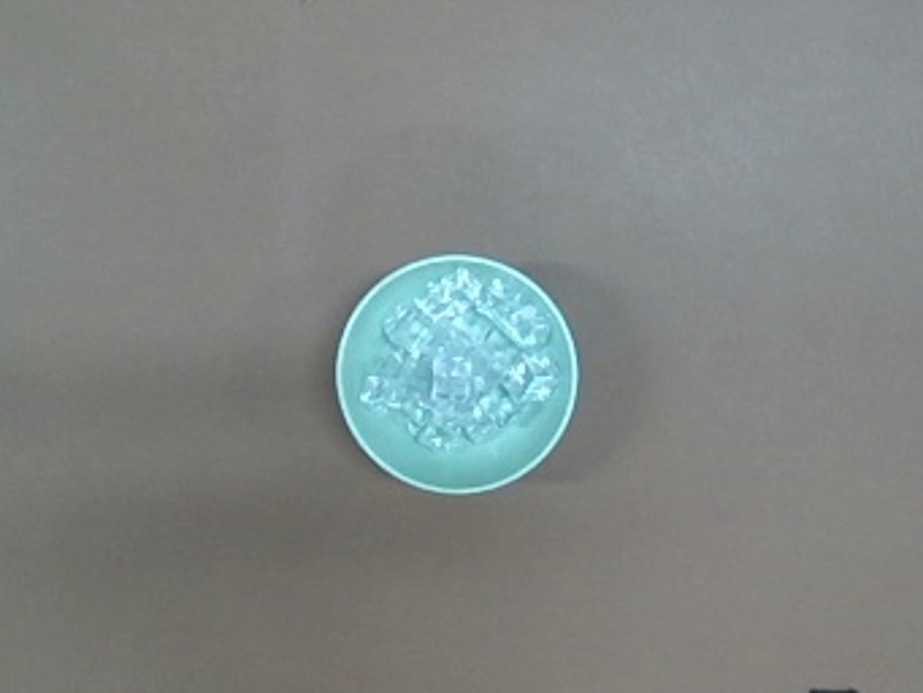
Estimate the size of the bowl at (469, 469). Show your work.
True size: about 13.6 cm
Edge pixels: (336, 374), (577, 374)
Size in the image = 577 - 336 = 241 px
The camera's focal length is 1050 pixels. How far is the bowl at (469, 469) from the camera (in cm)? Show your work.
Distance from the camera = focal length * true size / size in the image = 1050 * 13.6 / 241 = 59.3 cm
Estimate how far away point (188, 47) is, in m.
0.616
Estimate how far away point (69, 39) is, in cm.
61.5
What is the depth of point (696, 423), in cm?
64.4
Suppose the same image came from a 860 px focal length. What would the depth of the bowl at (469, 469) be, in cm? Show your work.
Distance from the camera = focal length * true size / size in the image = 860 * 13.6 / 241 = 48.5 cm
